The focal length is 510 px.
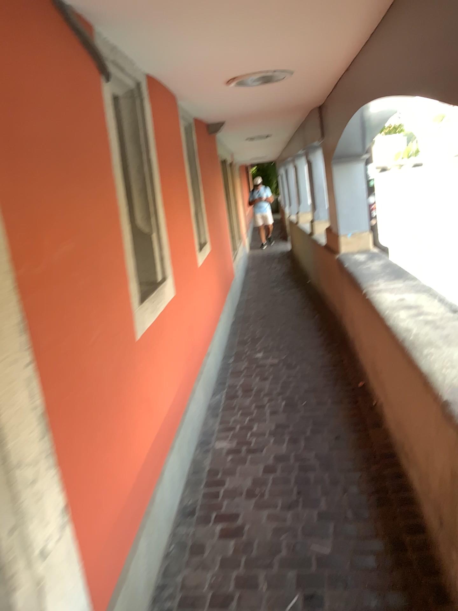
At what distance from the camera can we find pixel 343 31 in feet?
6.98

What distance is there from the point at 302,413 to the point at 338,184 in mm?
2597

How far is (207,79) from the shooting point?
280cm

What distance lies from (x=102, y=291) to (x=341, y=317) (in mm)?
3010

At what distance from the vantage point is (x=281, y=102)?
12.6 feet

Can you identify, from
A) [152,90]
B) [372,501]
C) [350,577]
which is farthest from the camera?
[152,90]

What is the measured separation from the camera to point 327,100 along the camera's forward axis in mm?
3758

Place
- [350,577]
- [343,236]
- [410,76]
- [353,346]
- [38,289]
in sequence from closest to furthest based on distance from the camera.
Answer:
[38,289] < [410,76] < [350,577] < [353,346] < [343,236]

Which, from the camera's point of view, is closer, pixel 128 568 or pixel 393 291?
pixel 128 568

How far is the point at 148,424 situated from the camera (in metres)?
2.15

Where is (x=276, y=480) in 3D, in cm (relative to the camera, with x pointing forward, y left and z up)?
(249, -23, -86)

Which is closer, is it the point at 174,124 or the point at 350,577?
the point at 350,577

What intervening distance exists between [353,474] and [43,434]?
167 centimetres

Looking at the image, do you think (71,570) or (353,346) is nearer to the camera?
(71,570)

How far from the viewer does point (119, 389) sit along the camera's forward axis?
1.82 m

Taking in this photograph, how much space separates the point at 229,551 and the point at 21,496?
3.80ft

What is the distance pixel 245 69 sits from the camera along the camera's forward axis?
8.65 feet

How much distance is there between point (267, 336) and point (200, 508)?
2.62m

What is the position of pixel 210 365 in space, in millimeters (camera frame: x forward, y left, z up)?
(3898, 153, -469)

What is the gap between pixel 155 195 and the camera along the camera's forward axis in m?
2.75

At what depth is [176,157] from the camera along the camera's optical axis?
129 inches

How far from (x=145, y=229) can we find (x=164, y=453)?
44.3 inches

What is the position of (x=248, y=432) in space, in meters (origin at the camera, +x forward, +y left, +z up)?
(3.03, -0.11, -0.76)
